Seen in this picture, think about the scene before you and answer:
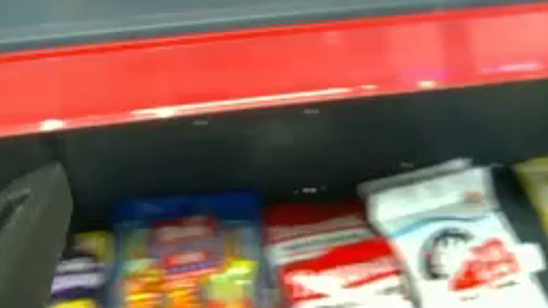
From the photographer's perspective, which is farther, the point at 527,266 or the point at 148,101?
the point at 527,266

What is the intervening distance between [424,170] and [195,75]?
1.713 feet

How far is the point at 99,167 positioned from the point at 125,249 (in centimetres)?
10.1

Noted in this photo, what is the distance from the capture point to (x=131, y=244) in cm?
74.3

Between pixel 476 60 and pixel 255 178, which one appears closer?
pixel 476 60

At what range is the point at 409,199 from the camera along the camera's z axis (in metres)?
0.753

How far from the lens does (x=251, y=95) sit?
36.7 centimetres

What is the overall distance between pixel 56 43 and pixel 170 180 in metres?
0.461

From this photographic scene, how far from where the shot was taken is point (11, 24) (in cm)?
36.5

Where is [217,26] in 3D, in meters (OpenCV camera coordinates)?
(-0.028, -0.062, 0.359)

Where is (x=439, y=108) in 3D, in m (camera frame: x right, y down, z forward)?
(0.190, -0.051, 0.807)

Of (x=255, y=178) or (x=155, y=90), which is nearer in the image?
(x=155, y=90)

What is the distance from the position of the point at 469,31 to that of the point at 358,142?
44.6 centimetres

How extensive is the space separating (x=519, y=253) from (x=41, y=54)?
0.545 m

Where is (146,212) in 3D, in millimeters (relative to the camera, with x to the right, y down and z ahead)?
(-140, 66, 776)

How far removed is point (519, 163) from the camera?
2.867 ft

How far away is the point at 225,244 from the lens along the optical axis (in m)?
0.745

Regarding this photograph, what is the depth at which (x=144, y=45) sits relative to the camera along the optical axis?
35.5cm

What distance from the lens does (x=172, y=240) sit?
74.4cm

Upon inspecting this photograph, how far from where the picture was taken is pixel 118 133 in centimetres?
75.7

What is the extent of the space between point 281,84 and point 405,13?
74 mm
